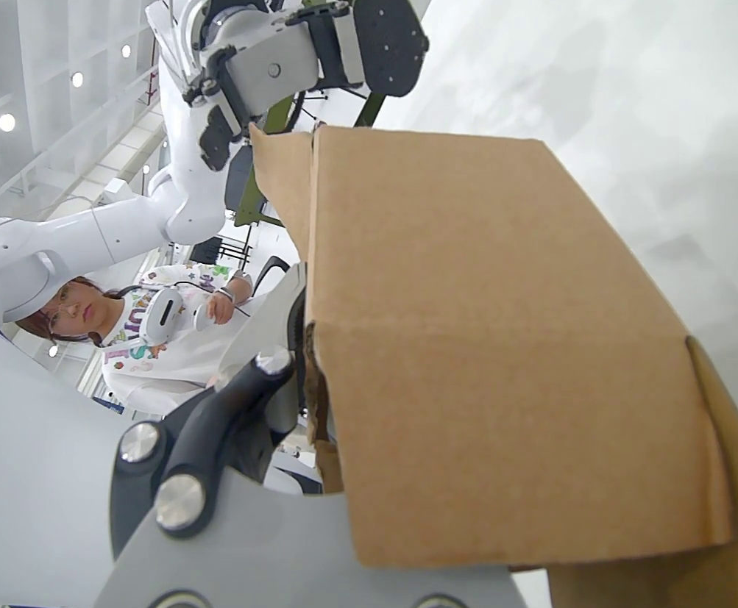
Can you tell me whether point (456, 20) or point (218, 480) is closer to the camera? Return JSON.
Answer: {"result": "point (218, 480)"}
distance camera point (551, 69)
Use centimeters. Return JSON.
Answer: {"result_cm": 23.1}
Where along the depth axis is point (329, 151), counting from the camera in centimeters? Return JSON.
Answer: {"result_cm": 10.5}
Checking: how far is point (75, 585) from my camera right now in centimeters? Return JSON.
Answer: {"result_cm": 34.3}
Depth of point (83, 442) from the viewer in centimeters? Return JSON.
Answer: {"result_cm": 37.1}
what is distance of point (76, 357) to the camera
Use centimeters. Return JSON.
Answer: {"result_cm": 447.8}
what's the real distance point (75, 585) to point (329, 151)
Use centimeters. Return JSON.
Answer: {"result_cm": 51.2}
